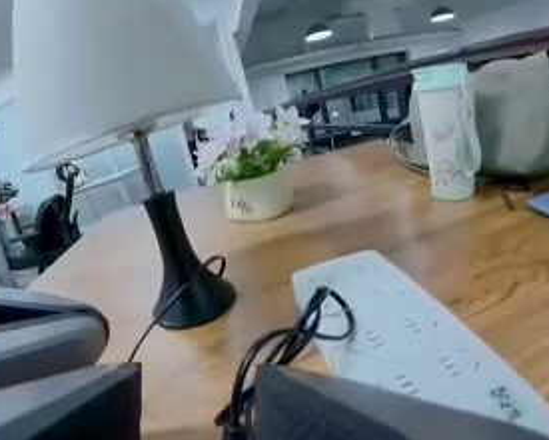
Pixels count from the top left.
[request] The strip @ [418, 337] further away than the small flower vase @ [258, 187]?
[reply] No.
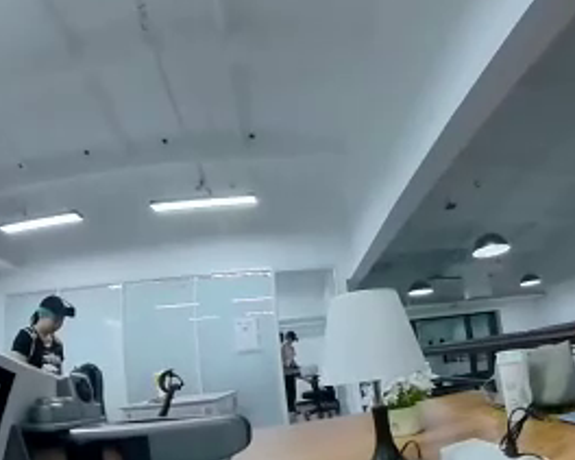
[request] The lamp @ [364, 341] further away than the spot at [404, 182]?
[reply] No.
